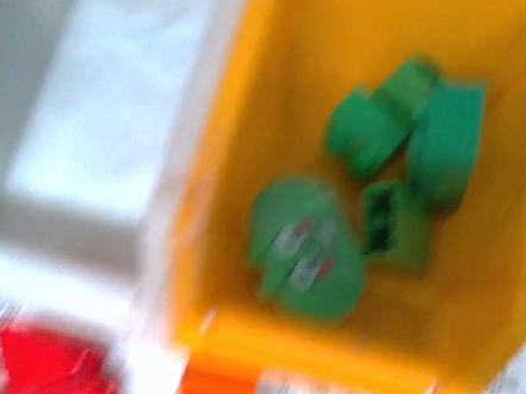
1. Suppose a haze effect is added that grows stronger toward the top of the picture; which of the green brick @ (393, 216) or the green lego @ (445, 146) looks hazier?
the green lego
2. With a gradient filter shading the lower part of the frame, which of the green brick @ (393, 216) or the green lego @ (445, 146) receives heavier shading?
the green brick
